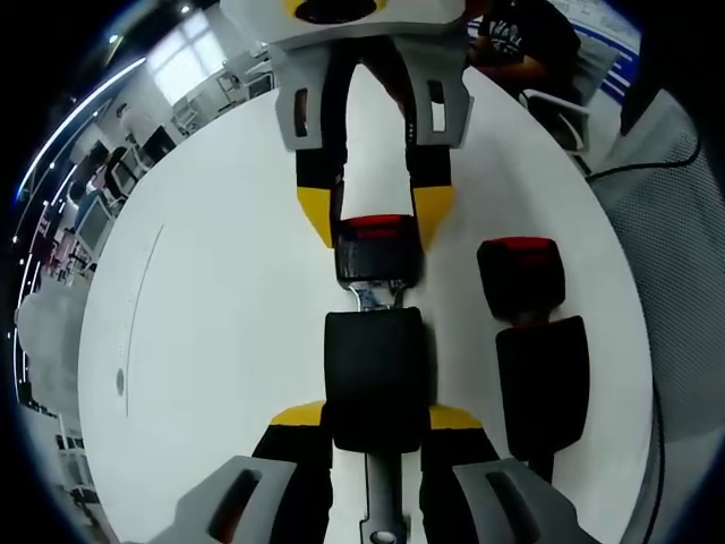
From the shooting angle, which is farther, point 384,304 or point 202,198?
point 202,198

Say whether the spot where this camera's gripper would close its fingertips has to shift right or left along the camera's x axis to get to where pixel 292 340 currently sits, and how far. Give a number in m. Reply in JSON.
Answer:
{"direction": "left", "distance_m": 0.054}

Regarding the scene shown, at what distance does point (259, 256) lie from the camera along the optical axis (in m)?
0.18

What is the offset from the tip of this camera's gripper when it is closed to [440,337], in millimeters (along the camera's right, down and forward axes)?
(36, -30, 17)

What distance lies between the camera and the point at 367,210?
17.5 centimetres

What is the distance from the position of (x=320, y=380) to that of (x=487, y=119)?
31.1 cm

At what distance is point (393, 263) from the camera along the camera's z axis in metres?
0.14

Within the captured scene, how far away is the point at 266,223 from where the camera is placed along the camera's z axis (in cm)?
18.9

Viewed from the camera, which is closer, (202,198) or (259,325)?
(259,325)

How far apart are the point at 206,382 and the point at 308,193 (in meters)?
0.16

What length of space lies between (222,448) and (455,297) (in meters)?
0.20

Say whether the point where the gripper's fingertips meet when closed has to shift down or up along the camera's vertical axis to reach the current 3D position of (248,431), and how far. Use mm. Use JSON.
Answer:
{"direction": "down", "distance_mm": 40}

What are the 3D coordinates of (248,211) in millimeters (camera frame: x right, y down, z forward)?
(-118, -74, 201)

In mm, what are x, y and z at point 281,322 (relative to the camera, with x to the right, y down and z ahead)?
(-61, 23, 153)

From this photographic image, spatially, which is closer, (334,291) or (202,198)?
(334,291)

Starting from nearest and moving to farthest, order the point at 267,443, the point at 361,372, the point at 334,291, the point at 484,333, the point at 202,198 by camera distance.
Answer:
the point at 267,443, the point at 361,372, the point at 484,333, the point at 334,291, the point at 202,198

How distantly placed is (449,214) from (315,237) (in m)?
0.10

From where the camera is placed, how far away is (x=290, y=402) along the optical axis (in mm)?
132

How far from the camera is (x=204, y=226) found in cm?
21.0

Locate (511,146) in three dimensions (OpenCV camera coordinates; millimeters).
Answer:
(144, -145, 182)

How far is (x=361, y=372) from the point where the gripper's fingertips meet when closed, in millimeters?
23

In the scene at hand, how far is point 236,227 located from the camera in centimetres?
19.6

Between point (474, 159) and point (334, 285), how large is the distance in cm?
16.6

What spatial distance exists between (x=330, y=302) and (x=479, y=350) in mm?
97

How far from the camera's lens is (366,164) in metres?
0.20

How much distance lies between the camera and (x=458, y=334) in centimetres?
13.1

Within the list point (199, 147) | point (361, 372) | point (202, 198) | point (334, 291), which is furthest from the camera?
point (199, 147)
